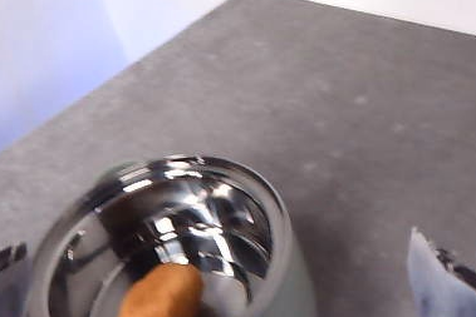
left/right distance from the fingertips to the potato near 160,312
(A) 5 cm right
(B) 5 cm left
Answer: B
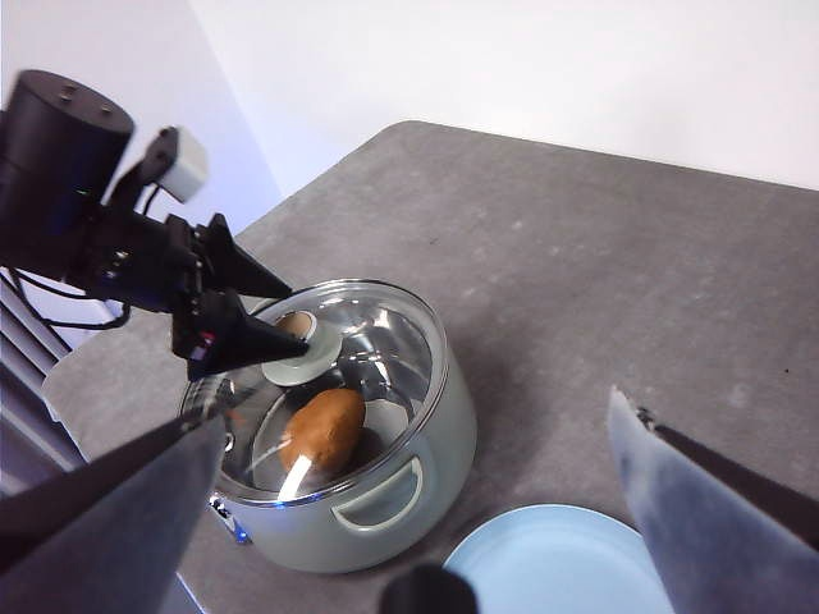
left/right distance from the fingertips to the lid near 378,338
(A) 4 cm right
(B) 4 cm left
Answer: B
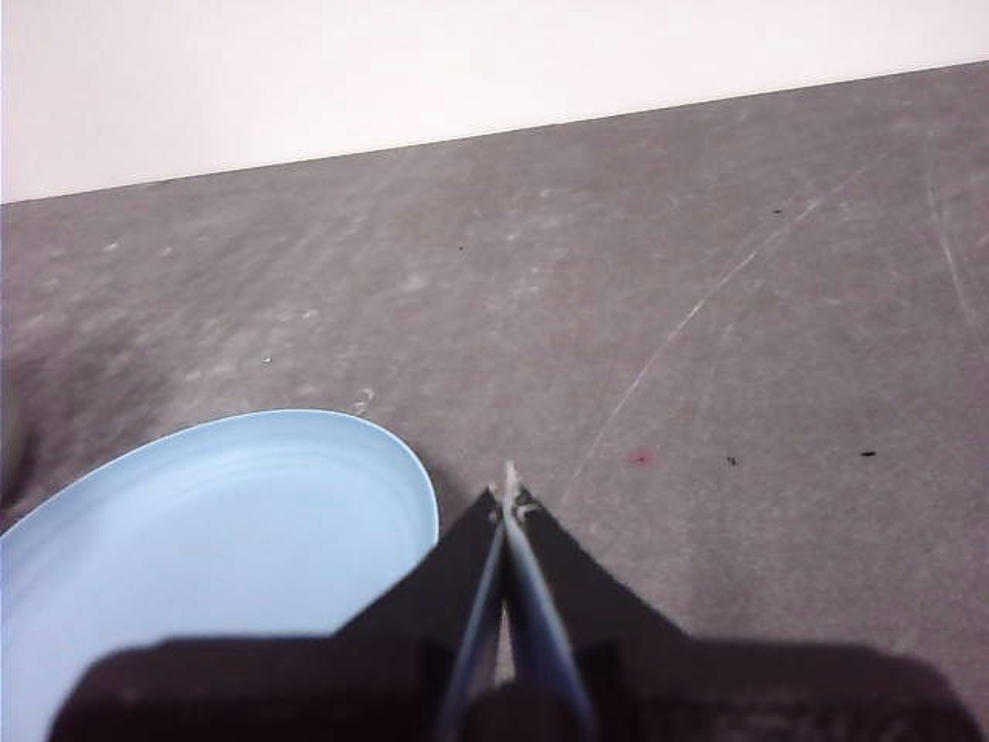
left/right distance from the fingertips to the plate near 203,541
(A) 13 cm right
(B) 13 cm left
Answer: B
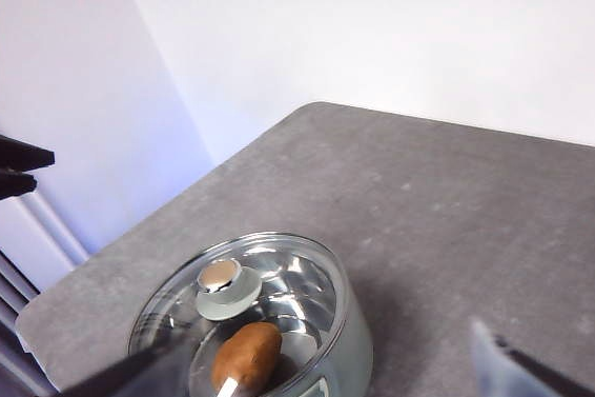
left/right distance from the fingertips to the potato near 246,359
(A) 9 cm left
(B) 9 cm right
Answer: A
